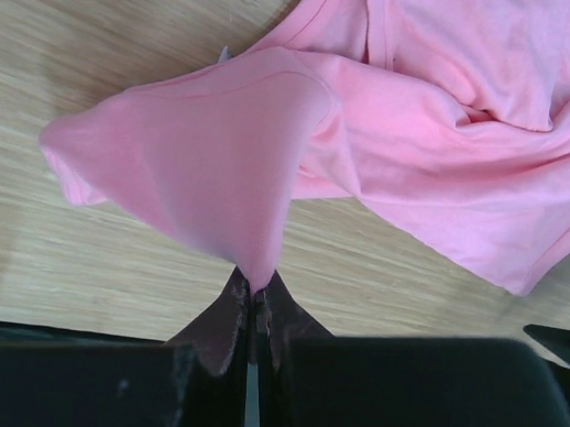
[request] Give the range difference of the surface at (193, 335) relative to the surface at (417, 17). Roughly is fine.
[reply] -19 centimetres.
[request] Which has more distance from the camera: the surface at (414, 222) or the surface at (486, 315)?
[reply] The surface at (486, 315).
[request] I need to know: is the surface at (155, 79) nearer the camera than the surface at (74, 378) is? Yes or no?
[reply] No.
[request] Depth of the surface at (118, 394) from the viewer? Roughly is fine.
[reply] 3 centimetres.
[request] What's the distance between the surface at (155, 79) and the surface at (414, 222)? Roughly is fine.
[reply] 24 centimetres.
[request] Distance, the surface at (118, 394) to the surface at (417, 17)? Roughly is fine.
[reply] 29 centimetres.
